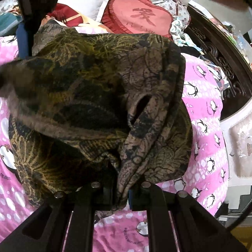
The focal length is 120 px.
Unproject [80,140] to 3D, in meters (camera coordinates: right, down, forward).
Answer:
(-0.034, 0.011, 0.086)

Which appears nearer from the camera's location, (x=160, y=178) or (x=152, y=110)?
(x=152, y=110)

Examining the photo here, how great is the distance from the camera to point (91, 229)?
4.1 centimetres

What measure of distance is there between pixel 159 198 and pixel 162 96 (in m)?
0.073

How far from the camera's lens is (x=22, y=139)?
3.09 inches

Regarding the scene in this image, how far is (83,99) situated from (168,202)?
96mm

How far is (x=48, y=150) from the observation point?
8.8 cm

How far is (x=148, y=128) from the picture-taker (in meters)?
0.084

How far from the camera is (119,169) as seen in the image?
0.089 m

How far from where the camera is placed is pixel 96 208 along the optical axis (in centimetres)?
6.2

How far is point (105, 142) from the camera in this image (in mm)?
94

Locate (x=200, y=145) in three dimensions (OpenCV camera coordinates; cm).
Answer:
(20.4, 5.0, 27.6)

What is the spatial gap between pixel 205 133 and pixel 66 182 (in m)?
0.385

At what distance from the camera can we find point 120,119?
0.329 feet

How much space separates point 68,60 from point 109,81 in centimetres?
4.1

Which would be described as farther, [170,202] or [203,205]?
[203,205]

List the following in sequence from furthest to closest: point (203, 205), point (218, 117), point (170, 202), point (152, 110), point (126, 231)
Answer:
point (218, 117), point (203, 205), point (126, 231), point (152, 110), point (170, 202)

